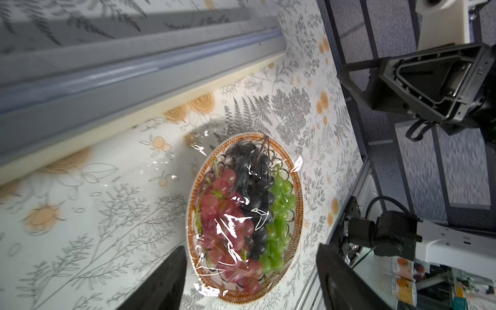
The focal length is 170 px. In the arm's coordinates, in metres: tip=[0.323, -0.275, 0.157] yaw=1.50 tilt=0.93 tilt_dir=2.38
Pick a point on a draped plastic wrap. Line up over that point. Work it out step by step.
Draped plastic wrap: at (245, 207)
Spot straight below the gripper: (171, 221)
Offset right in the image ≈ 0.069 m
Offset up in the image ≈ 0.013 m
Image right, in the arm's axes = (cos(yaw), sin(yaw)) = (cos(1.50), sin(1.50)) = (0.071, 0.997)
Image up, in the arm's axes = (-sin(yaw), cos(yaw)) = (-0.997, 0.071)
Move = offset right * image right + offset up * image up = 0.069 * (0.071, 0.997) + 0.013 * (-0.997, 0.071) = (-0.008, 0.070) m
New position = tip + move = (0.323, -0.275) + (-0.008, 0.070) = (0.315, -0.205) m
Distance to move = sqrt((-0.008)^2 + 0.070^2) = 0.070 m
Already lined up (within 0.02 m)? 0.070 >= 0.02, so no
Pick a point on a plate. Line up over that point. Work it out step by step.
Plate: at (233, 294)
Spot straight below the gripper: (171, 221)
Offset right in the image ≈ 0.064 m
Offset up in the image ≈ -0.079 m
Image right, in the arm's axes = (cos(yaw), sin(yaw)) = (cos(1.50), sin(1.50)) = (0.071, 0.997)
Image up, in the arm's axes = (-sin(yaw), cos(yaw)) = (-0.997, 0.071)
Move = offset right * image right + offset up * image up = 0.064 * (0.071, 0.997) + (-0.079) * (-0.997, 0.071) = (0.083, 0.058) m
New position = tip + move = (0.323, -0.275) + (0.083, 0.058) = (0.406, -0.217) m
Distance to move = sqrt(0.083^2 + 0.058^2) = 0.101 m
Already lined up (within 0.02 m)? 0.101 >= 0.02, so no
